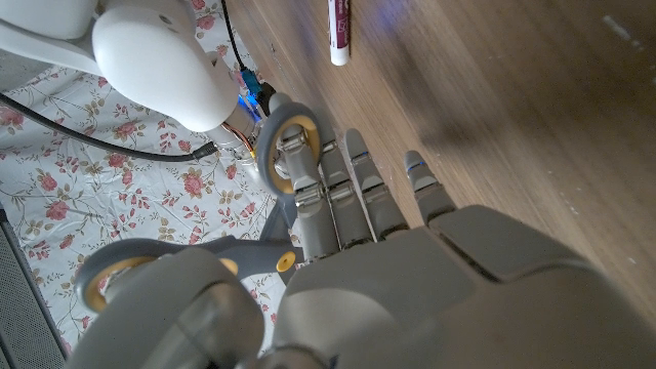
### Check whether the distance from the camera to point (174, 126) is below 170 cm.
Yes

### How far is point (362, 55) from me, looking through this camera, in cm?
Around 21.2 cm

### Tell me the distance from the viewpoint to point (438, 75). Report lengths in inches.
Around 5.9 in

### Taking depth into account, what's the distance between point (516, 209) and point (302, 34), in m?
Around 0.300 m

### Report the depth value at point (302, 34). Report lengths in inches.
Around 12.0 in

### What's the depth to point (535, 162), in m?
Around 0.122 m

